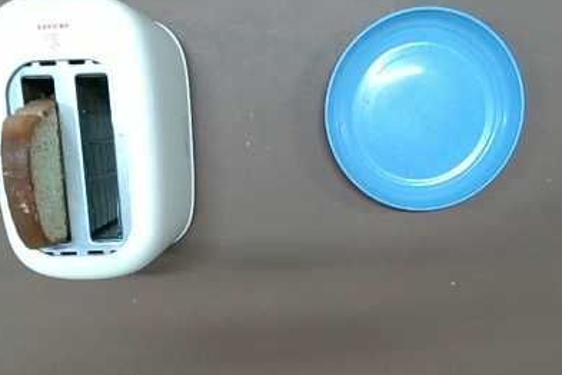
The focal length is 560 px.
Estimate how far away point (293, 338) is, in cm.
62.5
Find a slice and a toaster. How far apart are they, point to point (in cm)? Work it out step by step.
Slice: pixel (30, 132), depth ≈ 37.7 cm
Toaster: pixel (72, 46), depth ≈ 40.5 cm
Difference across the image ≈ 7.1 cm
Depth difference = 40.5 − 37.7 = 2.8 cm
Total distance = √(difference across the image² + depth difference²) = √(7.1² + 2.8²) = 7.6 cm
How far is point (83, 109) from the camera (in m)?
0.431
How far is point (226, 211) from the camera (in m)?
0.595
